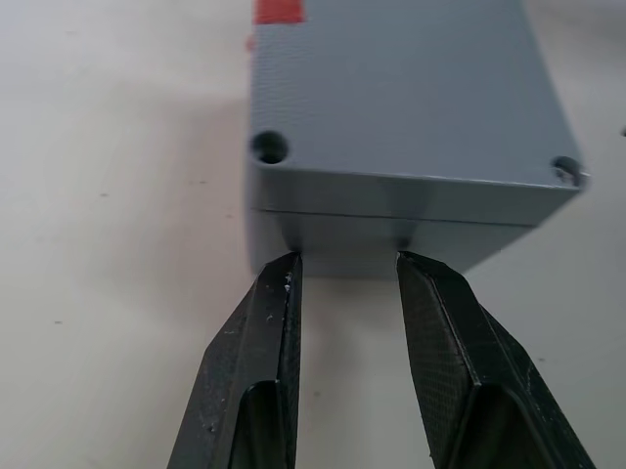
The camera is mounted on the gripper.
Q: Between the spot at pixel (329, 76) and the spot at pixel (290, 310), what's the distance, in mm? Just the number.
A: 47
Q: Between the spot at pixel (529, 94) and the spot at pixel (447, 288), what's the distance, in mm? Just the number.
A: 46
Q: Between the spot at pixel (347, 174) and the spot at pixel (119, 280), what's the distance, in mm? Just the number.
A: 82
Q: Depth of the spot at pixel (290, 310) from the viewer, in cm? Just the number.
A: 7.2
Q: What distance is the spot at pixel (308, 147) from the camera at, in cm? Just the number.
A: 6.9
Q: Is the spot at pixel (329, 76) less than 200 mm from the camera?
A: yes
